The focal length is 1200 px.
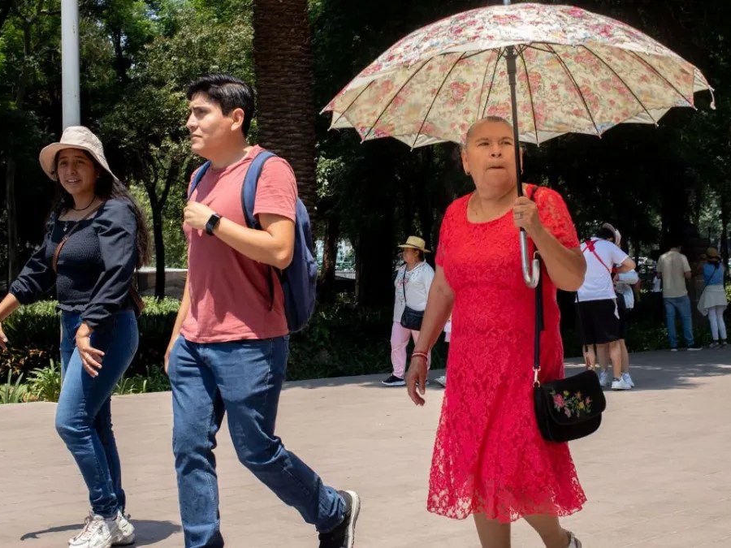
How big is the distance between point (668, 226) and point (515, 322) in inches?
803

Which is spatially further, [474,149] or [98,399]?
[98,399]

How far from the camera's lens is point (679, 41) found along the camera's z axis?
19259 millimetres

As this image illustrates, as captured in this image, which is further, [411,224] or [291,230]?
[411,224]

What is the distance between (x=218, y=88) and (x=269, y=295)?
0.78 metres

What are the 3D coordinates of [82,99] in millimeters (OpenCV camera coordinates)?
(-8267, -5101, 35123)

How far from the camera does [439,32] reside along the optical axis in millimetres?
4263

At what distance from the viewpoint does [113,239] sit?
5164 mm

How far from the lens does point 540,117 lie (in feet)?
16.1

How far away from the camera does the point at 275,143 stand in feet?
49.2

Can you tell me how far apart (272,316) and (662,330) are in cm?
1770

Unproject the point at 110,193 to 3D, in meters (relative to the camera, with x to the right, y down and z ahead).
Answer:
(-1.15, -0.36, 5.42)

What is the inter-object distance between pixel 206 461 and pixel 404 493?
259cm

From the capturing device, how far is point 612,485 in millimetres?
6833

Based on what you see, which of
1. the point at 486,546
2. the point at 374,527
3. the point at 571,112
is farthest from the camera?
the point at 374,527

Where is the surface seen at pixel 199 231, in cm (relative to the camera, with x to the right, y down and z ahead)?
(-60, -15, 433)

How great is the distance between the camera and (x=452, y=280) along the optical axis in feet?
13.6

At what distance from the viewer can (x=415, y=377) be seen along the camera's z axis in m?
4.32

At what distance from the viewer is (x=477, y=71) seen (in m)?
4.82

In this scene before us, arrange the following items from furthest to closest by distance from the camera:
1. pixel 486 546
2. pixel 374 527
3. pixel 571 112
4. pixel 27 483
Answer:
pixel 27 483
pixel 374 527
pixel 571 112
pixel 486 546

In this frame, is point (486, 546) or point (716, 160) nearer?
point (486, 546)

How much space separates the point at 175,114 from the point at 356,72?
14.5 meters

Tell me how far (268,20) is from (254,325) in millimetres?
11165
